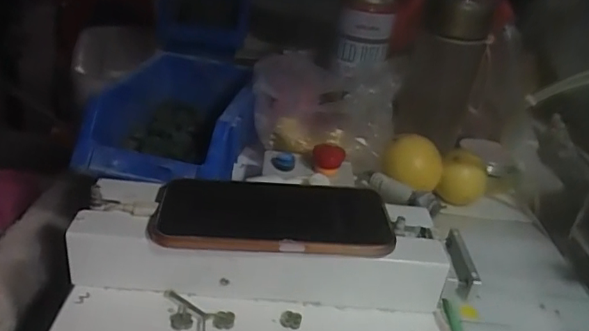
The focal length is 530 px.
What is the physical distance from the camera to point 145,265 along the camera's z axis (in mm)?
353

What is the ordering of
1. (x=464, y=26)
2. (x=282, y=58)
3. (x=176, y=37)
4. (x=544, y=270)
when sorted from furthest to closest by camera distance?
(x=176, y=37)
(x=282, y=58)
(x=464, y=26)
(x=544, y=270)

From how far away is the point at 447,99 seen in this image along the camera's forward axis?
52.7 centimetres

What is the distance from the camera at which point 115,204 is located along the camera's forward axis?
14.80 inches

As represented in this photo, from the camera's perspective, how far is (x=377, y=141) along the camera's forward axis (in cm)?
50.1

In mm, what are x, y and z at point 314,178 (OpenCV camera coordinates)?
(16, 11, 437)

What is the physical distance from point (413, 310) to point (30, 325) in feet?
1.086

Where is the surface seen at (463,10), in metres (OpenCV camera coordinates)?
(0.153, -0.140, 0.479)

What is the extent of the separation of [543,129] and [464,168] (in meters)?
0.210

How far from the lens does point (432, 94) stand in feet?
1.717

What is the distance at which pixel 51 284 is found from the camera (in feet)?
1.610

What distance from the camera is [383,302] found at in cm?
37.2

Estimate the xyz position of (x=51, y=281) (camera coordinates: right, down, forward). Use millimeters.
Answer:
(-226, 108, 491)

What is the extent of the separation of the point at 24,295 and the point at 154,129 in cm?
19.0

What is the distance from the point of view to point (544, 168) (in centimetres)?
63.8

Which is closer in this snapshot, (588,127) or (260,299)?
(260,299)

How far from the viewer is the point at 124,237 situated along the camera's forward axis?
1.143 ft

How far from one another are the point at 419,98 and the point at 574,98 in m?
0.224

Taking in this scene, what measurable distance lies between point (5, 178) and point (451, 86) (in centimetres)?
52.6

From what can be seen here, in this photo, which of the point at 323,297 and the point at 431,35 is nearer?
the point at 323,297

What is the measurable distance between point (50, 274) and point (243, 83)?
10.03 inches

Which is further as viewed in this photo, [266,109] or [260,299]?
[266,109]

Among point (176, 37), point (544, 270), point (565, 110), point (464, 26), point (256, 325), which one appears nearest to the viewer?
point (256, 325)
